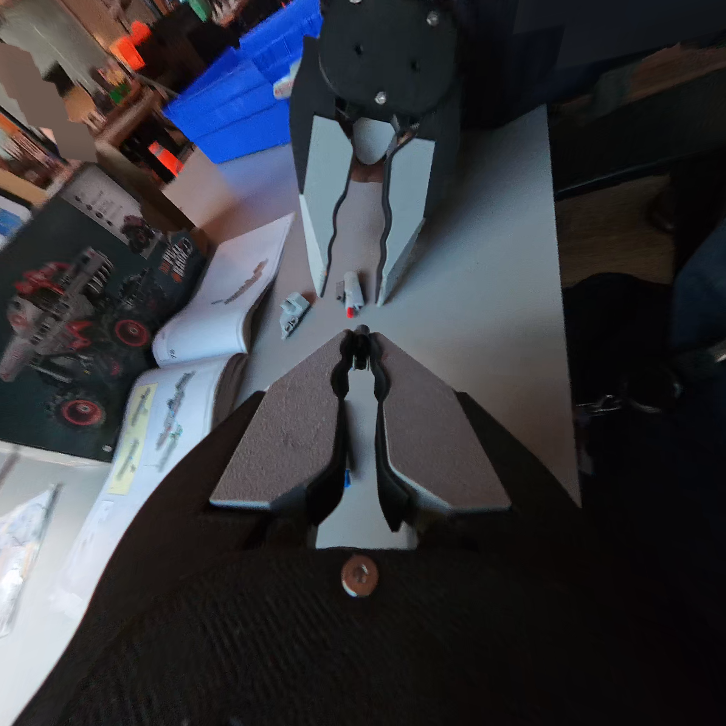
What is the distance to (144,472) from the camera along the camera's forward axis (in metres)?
0.245

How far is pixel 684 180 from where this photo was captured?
1.016 ft

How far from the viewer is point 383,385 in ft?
0.333

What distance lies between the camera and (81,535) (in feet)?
0.818

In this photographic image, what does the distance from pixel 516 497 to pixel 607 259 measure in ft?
4.046

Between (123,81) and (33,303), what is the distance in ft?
17.819

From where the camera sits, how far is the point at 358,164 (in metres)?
0.209

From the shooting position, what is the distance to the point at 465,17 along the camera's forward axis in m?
0.206

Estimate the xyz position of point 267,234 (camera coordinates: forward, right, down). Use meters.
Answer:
(0.362, -0.113, -0.152)

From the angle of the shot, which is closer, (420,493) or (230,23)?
(420,493)

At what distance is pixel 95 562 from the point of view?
226mm

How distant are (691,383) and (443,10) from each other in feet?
0.758

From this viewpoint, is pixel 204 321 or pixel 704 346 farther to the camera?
pixel 204 321

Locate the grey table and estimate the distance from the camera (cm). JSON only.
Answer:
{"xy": [471, 314], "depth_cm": 18.8}

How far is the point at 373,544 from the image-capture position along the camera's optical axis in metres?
0.150

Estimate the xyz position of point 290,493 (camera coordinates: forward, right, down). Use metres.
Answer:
(0.066, -0.016, 0.028)

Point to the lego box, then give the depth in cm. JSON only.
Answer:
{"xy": [78, 314], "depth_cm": 26.9}

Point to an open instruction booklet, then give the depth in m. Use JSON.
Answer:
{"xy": [220, 314], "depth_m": 0.291}
